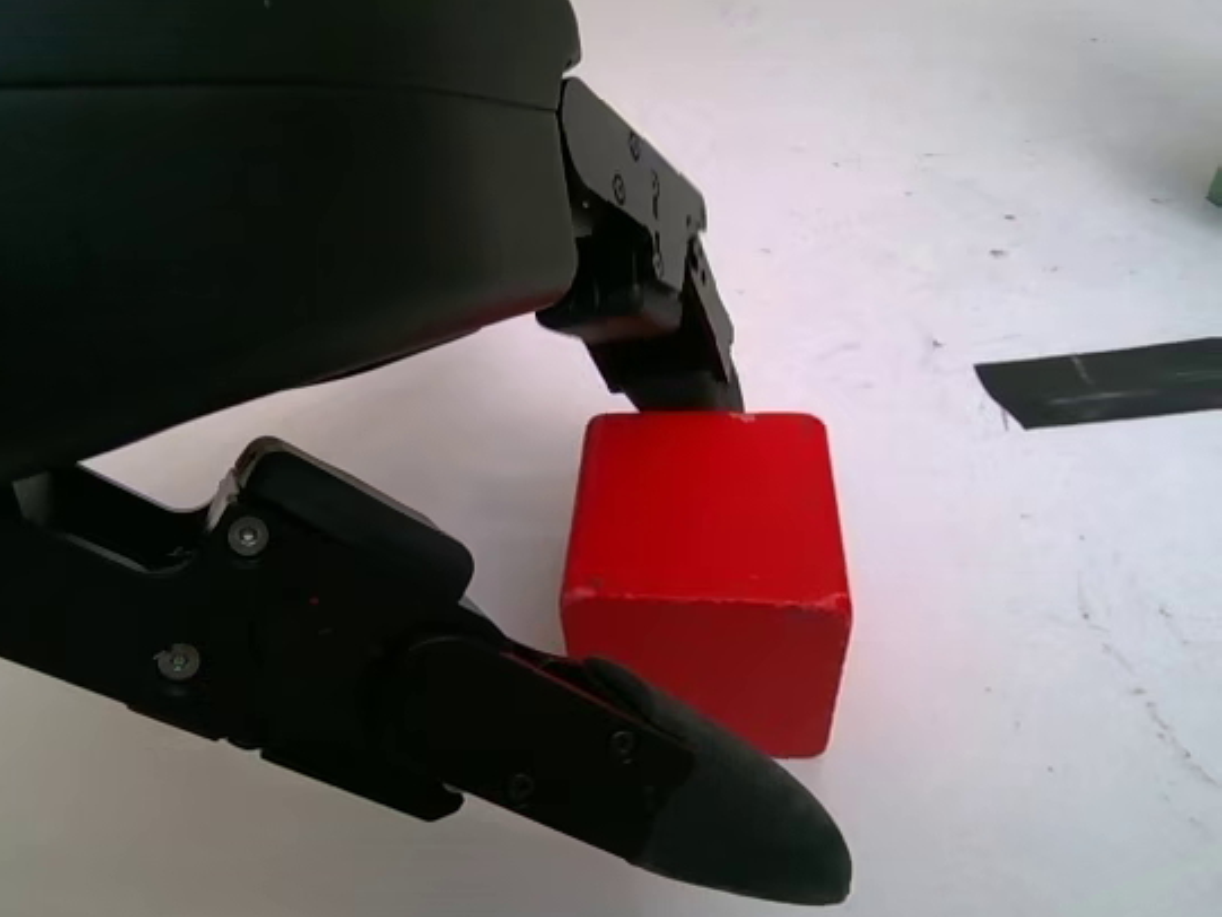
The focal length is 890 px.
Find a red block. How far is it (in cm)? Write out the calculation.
Pixel: (708, 586)
Endpoints: (566, 579), (848, 587)
Size in the image = sqrt((848 - 566)^2 + (587 - 579)^2) = 282 px
Physical size: about 4.3 cm
Distance = focal length * physical size / size in the image = 890 * 4.3 / 282 = 13.6 cm
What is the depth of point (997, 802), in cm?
15.8
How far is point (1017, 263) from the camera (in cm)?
24.9
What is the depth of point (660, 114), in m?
0.331
